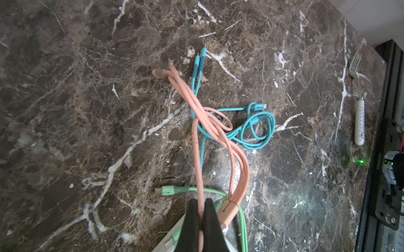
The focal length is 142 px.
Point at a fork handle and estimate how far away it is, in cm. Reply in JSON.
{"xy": [359, 122], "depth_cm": 26.7}
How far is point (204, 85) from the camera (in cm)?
19.8
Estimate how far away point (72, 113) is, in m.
0.15
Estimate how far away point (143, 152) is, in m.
0.17
